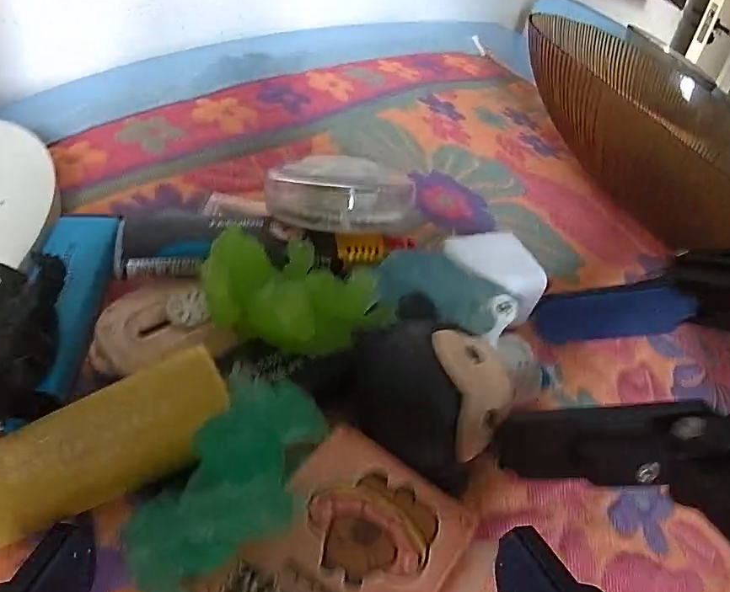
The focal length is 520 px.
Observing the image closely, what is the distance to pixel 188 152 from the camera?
0.202 m

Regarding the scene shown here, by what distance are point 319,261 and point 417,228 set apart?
70mm

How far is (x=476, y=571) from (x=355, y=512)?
42 mm

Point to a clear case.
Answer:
(339, 194)

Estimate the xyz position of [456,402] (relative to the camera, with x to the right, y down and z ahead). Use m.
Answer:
(0.020, 0.023, 0.110)

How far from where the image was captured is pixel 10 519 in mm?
82

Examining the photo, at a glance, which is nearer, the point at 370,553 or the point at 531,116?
the point at 370,553

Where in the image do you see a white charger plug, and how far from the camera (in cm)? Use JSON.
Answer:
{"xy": [498, 269], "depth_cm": 15.6}

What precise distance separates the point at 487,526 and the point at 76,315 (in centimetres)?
12.3

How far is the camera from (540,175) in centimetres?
26.7

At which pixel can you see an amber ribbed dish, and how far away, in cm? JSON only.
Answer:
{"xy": [660, 134], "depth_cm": 18.8}

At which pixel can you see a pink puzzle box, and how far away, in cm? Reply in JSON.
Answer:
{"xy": [346, 579], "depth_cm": 8.8}

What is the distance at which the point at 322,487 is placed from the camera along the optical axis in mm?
101

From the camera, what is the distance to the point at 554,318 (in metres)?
0.177

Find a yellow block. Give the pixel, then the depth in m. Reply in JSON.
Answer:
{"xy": [77, 462], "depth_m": 0.090}

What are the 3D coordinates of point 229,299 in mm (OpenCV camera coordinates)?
(-33, 0, 124)

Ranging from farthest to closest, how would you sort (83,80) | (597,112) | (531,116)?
(531,116) → (83,80) → (597,112)

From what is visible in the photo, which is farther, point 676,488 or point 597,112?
point 597,112

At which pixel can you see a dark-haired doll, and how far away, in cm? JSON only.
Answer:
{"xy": [423, 402], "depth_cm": 11.1}

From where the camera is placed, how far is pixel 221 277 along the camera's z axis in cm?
12.5

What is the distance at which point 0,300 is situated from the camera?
10.1 cm

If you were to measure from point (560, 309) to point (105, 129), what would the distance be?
0.658ft

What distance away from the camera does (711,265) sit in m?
0.162
